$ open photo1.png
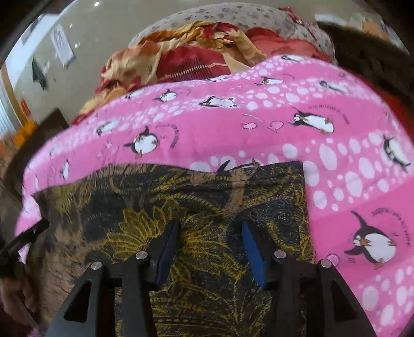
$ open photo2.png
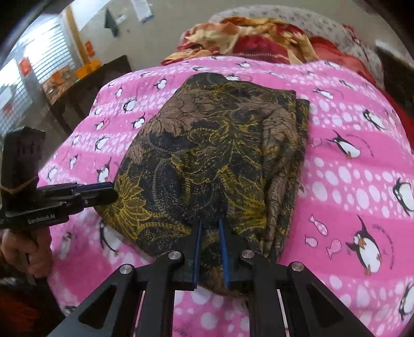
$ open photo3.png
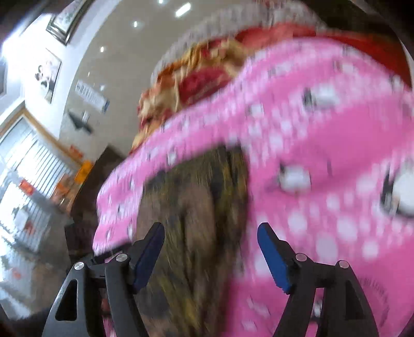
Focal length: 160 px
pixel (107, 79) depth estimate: 99 cm
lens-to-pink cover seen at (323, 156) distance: 11 cm
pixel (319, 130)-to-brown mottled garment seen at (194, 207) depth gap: 6 cm
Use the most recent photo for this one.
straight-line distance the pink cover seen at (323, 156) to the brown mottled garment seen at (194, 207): 15 cm
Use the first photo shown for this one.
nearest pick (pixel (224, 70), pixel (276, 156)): pixel (276, 156)
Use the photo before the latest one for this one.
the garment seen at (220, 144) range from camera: 15 cm
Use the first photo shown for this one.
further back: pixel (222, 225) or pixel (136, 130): pixel (136, 130)
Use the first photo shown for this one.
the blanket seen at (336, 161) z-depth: 11 cm
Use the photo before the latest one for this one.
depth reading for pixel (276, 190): 13 cm
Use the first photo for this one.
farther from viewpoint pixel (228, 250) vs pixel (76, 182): pixel (76, 182)
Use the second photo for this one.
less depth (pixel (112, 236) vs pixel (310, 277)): pixel (310, 277)
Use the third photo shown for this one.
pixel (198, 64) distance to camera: 57 cm
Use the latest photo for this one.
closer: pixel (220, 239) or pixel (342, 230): pixel (342, 230)
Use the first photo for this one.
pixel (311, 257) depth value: 8 cm
